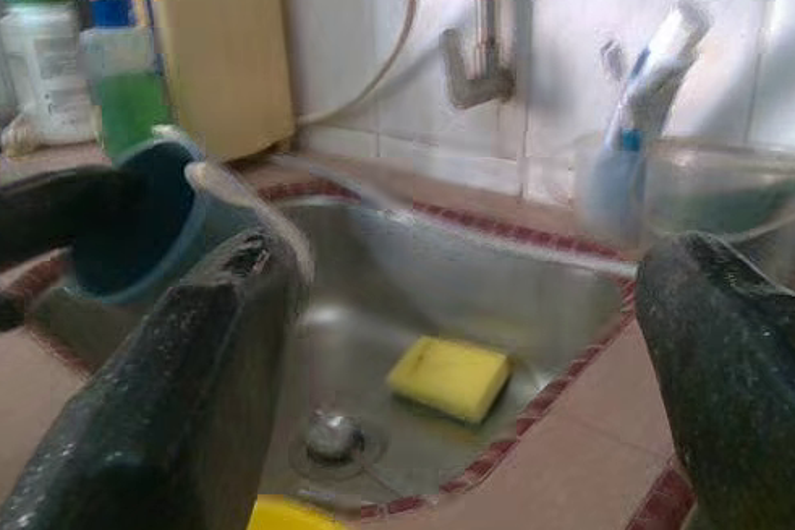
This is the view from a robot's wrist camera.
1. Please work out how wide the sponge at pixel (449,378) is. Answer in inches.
2.8 in.
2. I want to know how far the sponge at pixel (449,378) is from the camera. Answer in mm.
589 mm.
